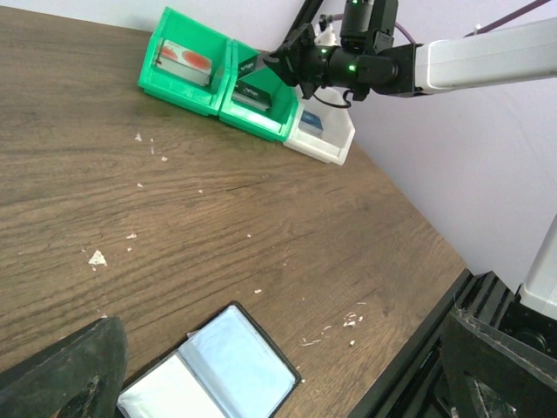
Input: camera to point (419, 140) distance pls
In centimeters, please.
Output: 74.1 centimeters
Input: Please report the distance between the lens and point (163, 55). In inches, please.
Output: 22.1 inches
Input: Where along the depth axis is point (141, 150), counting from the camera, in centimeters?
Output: 43.8 centimeters
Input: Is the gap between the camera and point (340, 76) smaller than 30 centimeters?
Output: nope
